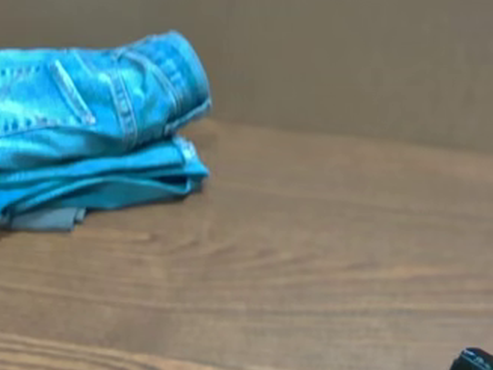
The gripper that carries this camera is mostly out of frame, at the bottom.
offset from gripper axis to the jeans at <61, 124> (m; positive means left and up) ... (0.13, -0.05)
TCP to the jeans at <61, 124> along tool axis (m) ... 0.30
